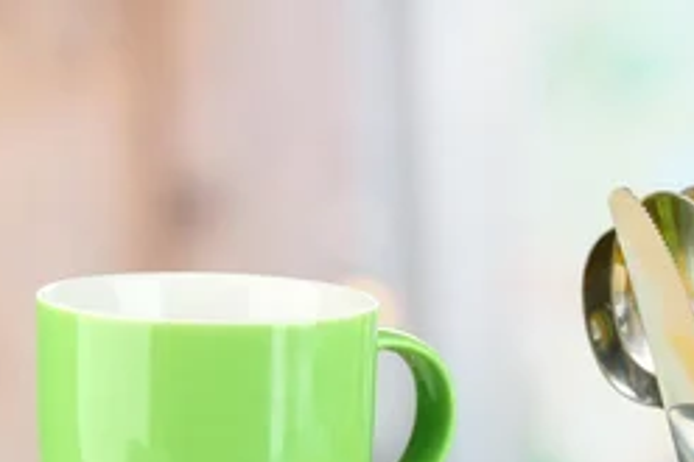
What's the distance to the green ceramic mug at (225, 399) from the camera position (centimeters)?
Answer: 88.7 cm
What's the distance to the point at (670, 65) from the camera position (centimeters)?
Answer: 108.1 cm
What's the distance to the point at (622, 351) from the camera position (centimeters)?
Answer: 102.4 cm
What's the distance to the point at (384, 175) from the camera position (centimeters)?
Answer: 107.7 cm
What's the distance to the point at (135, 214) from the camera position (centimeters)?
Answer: 107.7 cm
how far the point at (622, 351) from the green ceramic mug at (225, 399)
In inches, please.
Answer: 7.0 in
